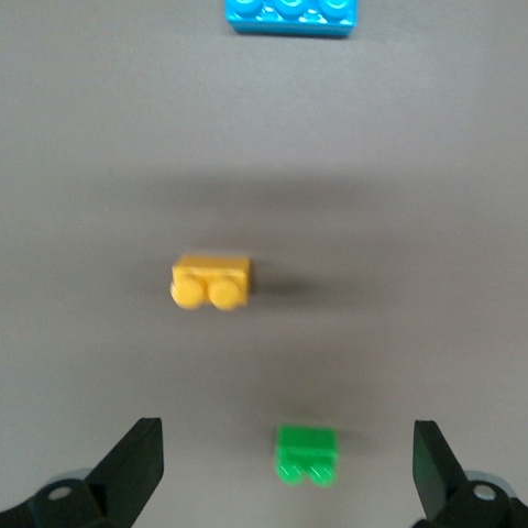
Where does the block located at x=275, y=17 sit laterally compared with the fingertips? A rough figure will do. -> left: 0.02 m
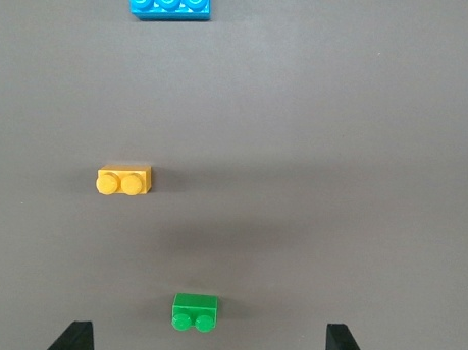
Where does the yellow block located at x=116, y=179 sit laterally compared with the fingertips? A rough figure will do. -> left: 0.14 m
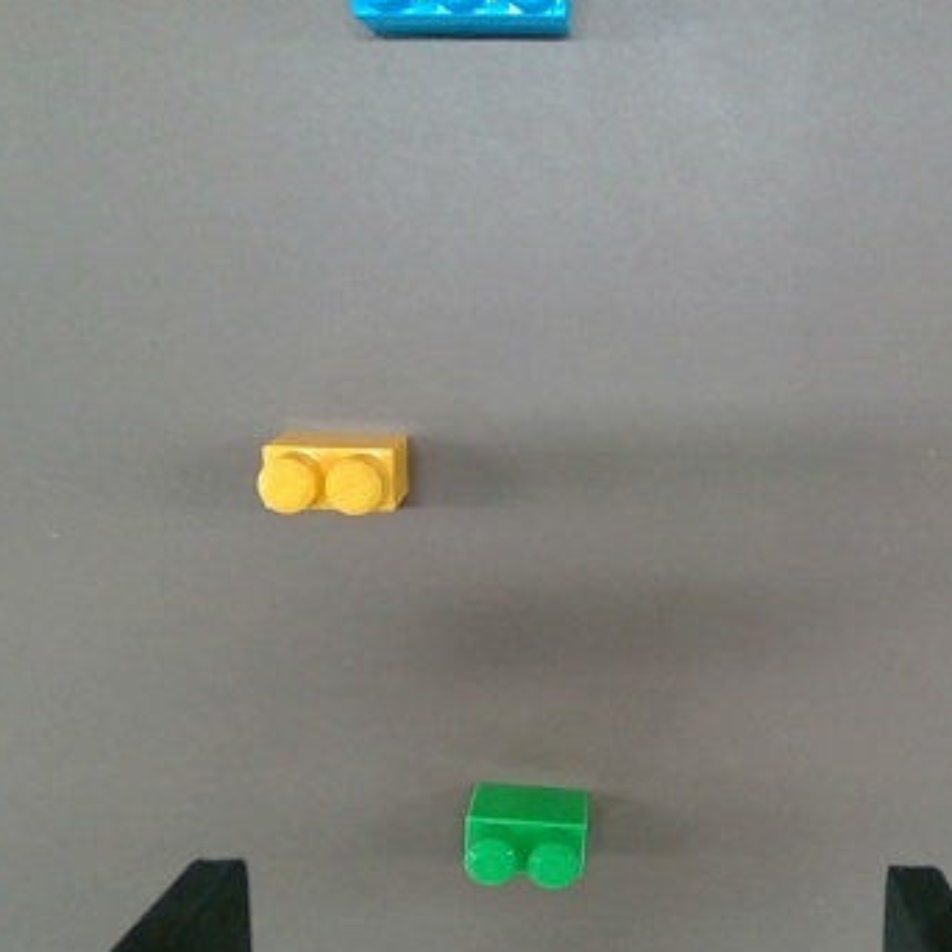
Where does the yellow block located at x=313, y=471 sit laterally compared with the fingertips? A rough figure will do. -> left: 0.14 m
